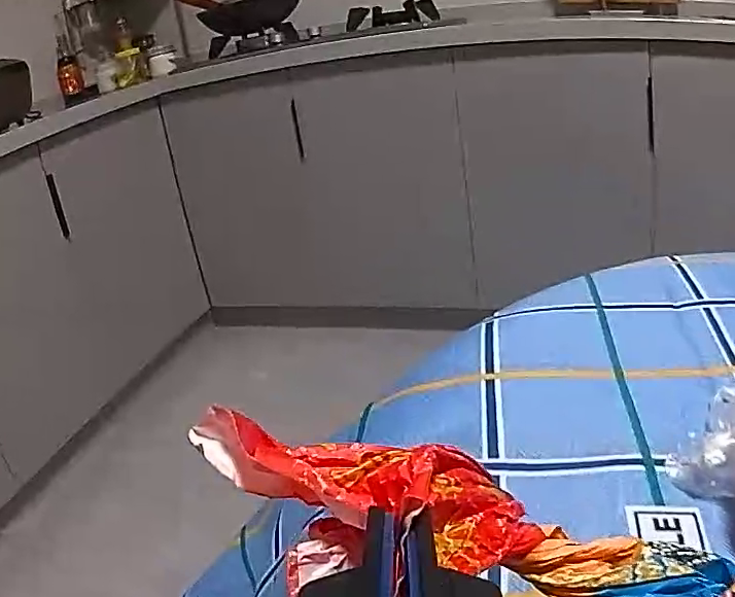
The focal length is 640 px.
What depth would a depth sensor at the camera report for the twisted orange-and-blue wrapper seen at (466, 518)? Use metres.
0.14 m
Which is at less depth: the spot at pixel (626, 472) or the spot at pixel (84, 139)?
The spot at pixel (626, 472)
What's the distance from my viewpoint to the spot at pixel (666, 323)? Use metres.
0.40 m
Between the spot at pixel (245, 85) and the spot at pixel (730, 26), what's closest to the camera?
The spot at pixel (730, 26)
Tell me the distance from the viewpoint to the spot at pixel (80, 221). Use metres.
1.41 m
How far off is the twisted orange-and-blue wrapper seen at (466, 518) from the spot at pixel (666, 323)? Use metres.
0.32 m
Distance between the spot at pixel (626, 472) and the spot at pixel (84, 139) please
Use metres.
1.47 m
